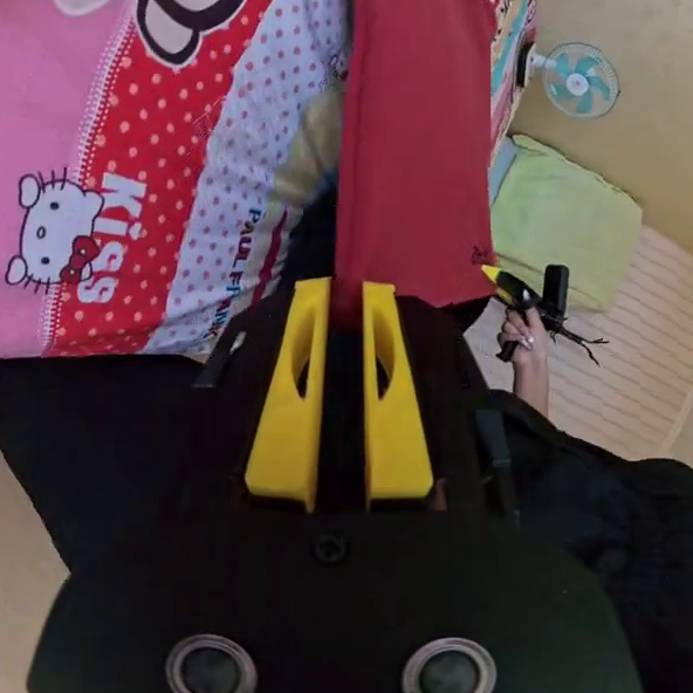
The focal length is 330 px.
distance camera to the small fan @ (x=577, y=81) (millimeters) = 1162
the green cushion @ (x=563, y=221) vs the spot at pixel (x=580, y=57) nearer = spot at pixel (x=580, y=57)
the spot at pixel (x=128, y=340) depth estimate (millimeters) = 389
